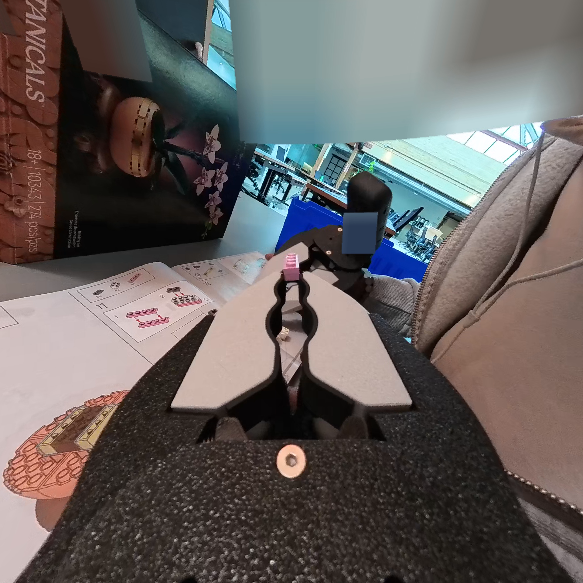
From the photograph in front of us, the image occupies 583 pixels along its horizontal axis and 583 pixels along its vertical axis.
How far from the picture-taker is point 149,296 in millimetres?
213

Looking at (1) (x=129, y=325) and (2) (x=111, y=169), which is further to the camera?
(2) (x=111, y=169)

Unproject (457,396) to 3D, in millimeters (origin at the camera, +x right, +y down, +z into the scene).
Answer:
(44, 28, 66)

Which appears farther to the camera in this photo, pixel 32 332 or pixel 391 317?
pixel 391 317

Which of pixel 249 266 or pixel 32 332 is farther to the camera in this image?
pixel 249 266

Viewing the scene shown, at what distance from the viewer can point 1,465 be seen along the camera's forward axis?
10.0 centimetres

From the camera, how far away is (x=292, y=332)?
276 millimetres

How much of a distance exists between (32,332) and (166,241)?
182 millimetres

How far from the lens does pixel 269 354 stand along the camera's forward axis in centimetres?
7.9

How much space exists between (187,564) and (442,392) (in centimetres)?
6.6

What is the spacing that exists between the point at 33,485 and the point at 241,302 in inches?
4.40

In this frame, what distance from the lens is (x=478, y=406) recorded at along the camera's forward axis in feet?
0.602

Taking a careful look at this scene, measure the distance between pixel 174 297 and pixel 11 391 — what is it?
0.380 feet

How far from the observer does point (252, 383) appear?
69 mm

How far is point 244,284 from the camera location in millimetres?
322

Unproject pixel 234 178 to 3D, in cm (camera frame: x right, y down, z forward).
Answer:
(-8.2, -16.1, 35.1)

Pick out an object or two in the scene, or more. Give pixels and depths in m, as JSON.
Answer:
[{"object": "open instruction booklet", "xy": [79, 331], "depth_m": 0.163}, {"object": "blue bin", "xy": [315, 217], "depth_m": 0.440}, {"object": "small pink brick", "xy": [291, 268], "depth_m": 0.130}]

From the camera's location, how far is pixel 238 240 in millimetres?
450
